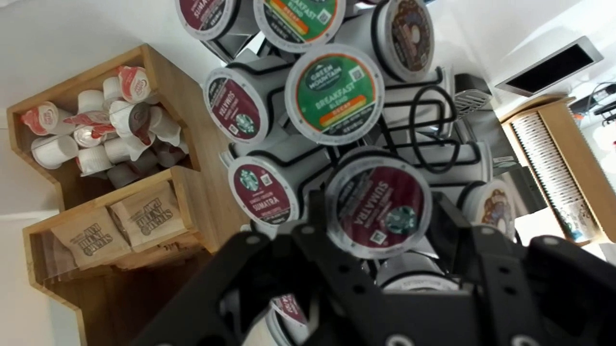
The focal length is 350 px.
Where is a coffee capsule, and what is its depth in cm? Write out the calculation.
Position in the image: (375, 212)
Edge pixels: (329, 181), (424, 233)
Size in the image = √((424 - 329)² + (233 - 181)²) = 108 px
Actual size ≈ 4.7 cm
Distance from the camera = focal length × actual size / size in the image = 350 × 4.7 / 108 = 15.2 cm
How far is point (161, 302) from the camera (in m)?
0.454
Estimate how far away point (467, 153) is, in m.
0.211
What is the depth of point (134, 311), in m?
0.411
